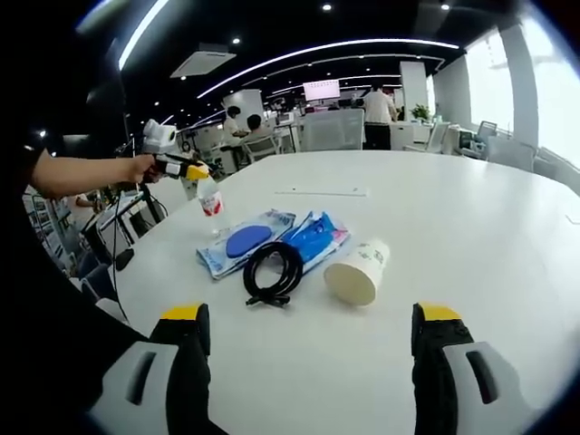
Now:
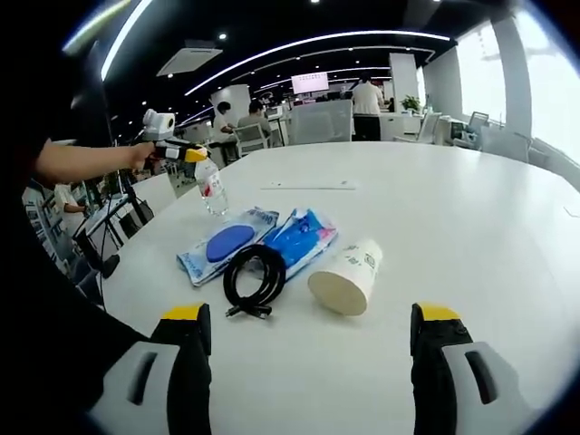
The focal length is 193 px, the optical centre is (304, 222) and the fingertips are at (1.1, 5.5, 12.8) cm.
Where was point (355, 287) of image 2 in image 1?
[366, 278]
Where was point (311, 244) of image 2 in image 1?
[325, 243]
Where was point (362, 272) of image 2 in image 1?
[372, 265]
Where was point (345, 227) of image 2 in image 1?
[356, 229]
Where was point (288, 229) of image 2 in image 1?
[305, 229]
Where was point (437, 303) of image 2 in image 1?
[438, 302]
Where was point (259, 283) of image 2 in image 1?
[278, 276]
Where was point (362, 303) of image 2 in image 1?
[372, 293]
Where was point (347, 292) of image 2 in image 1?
[360, 282]
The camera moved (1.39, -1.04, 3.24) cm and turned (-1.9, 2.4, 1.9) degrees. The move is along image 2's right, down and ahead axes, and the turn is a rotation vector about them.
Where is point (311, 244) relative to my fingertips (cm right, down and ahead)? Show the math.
In image 1: (325, 243)
Lens distortion: small
Without the rotation = (325, 243) rotated by (1.9, -2.4, -1.9) degrees = (317, 236)
Shift in y = 236 − 244 = -8 px, too small to triangulate
Estimated depth ≈ 32.0 cm
Right of the camera = (x − centre x) × depth ÷ focal length = (311 − 304) × 32.0 ÷ 193 = 1.2 cm
Down from the camera = (y − centre y) × depth ÷ focal length = (244 − 222) × 32.0 ÷ 193 = 3.6 cm
From the fingertips = (right, down, depth) − fingertips = (1.2, 3.6, 32.0) − (1.1, 5.5, 12.8) = (0.1, -1.9, 19.2) cm
Between the fingers? no
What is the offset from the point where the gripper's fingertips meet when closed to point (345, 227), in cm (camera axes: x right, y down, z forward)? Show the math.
In image 1: (356, 229)
Lens distortion: small
Without the rotation = (356, 229) rotated by (1.9, -2.4, -1.9) degrees = (347, 221)
Shift in y = 221 − 227 = -6 px, too small to triangulate
Estimated depth ≈ 36.4 cm
Right of the camera ≈ 8.0 cm
Down from the camera ≈ 1.0 cm
From the fingertips = (right, down, depth) − fingertips = (8.0, 1.0, 36.4) − (1.1, 5.5, 12.8) = (6.9, -4.5, 23.6) cm
Between the fingers? no
